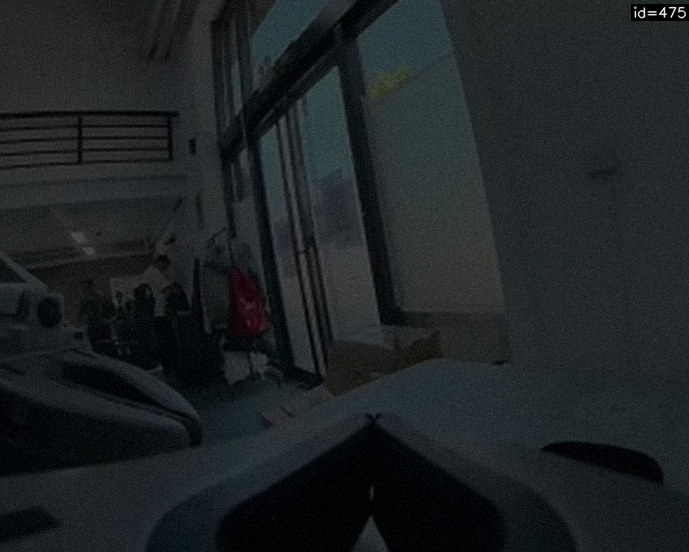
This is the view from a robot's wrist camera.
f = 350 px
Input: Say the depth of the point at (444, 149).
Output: Approximately 1.53 meters
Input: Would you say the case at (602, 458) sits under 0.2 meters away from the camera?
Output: No
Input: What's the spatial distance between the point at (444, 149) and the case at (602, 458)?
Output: Approximately 1.45 meters
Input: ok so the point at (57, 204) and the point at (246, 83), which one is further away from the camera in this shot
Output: The point at (57, 204)
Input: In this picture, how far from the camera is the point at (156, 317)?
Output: Approximately 3.49 meters
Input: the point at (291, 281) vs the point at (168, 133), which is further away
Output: The point at (168, 133)
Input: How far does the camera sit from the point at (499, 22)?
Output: Approximately 0.90 meters
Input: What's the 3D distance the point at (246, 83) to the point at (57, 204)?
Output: Approximately 2.86 meters
